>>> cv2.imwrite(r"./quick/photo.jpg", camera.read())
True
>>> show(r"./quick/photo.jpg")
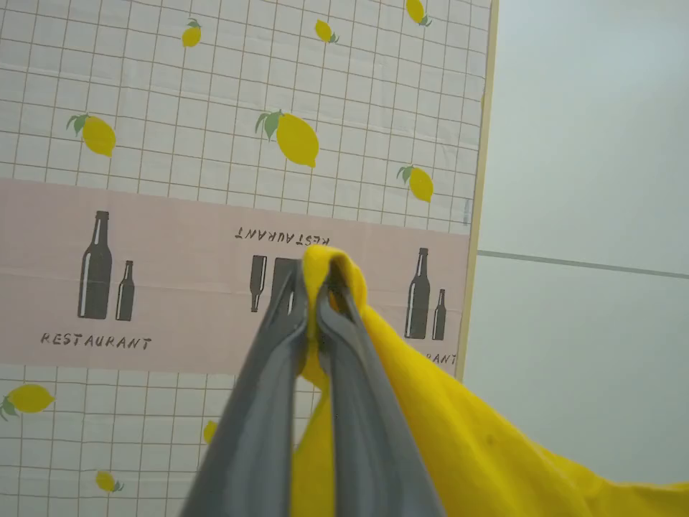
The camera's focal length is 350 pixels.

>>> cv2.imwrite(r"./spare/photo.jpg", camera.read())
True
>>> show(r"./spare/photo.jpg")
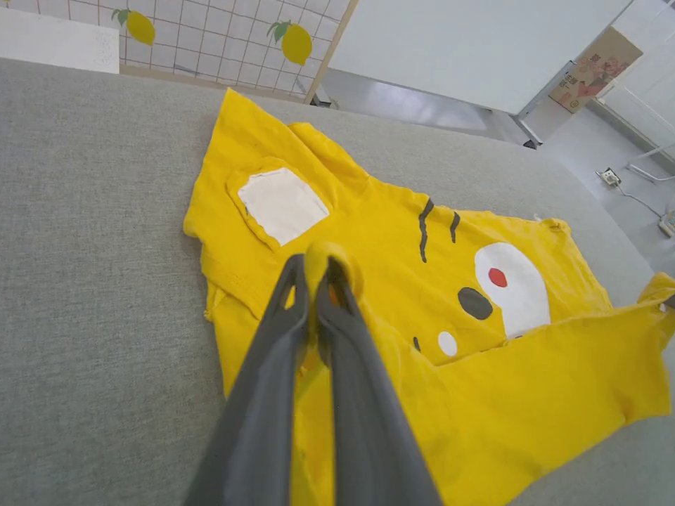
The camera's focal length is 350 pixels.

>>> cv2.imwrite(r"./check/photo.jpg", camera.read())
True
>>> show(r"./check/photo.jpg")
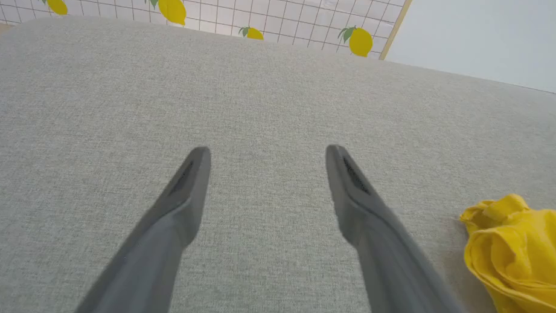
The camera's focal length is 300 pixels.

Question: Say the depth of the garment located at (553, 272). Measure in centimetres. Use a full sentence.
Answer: Along the camera's viewing axis, the garment located at (553, 272) is 17.8 centimeters out.

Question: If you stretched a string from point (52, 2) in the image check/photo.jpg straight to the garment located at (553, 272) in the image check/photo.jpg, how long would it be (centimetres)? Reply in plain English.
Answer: Straight-line distance, point (52, 2) in the image check/photo.jpg to the garment located at (553, 272) in the image check/photo.jpg: 115.2 centimeters.

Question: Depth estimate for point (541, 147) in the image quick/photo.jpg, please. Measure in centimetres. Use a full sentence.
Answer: The camera sees point (541, 147) in the image quick/photo.jpg at a depth of 84.6 centimeters.

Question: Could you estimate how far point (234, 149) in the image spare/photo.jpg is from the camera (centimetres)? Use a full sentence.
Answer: Point (234, 149) in the image spare/photo.jpg sits 25.3 centimeters from the camera.

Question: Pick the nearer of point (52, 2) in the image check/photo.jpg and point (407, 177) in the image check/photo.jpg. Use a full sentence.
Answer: Comparing point (52, 2) in the image check/photo.jpg and point (407, 177) in the image check/photo.jpg, the smaller distance from the camera belongs to point (407, 177) in the image check/photo.jpg.

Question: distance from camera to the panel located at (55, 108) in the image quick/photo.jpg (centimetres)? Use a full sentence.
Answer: The estimated depth of the panel located at (55, 108) in the image quick/photo.jpg from the camera is 50.9 centimeters.

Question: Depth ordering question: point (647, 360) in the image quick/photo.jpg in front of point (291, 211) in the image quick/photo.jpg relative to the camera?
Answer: No.

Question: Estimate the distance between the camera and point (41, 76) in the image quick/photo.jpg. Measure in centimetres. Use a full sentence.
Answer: The depth of point (41, 76) in the image quick/photo.jpg is 49.8 centimeters.

